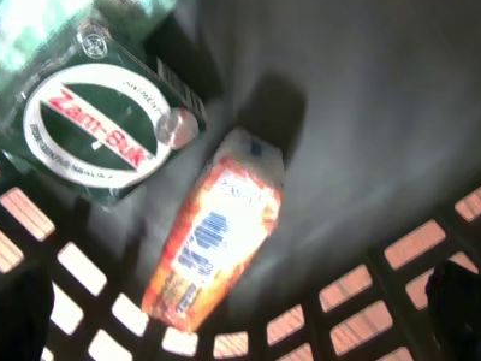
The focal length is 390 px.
How far away does the green packet at 95,114 sit from the point where this was shot, in millimeters?

~148 millimeters

Check whether the width of the green packet at 95,114 is under 40 millimeters.

nope

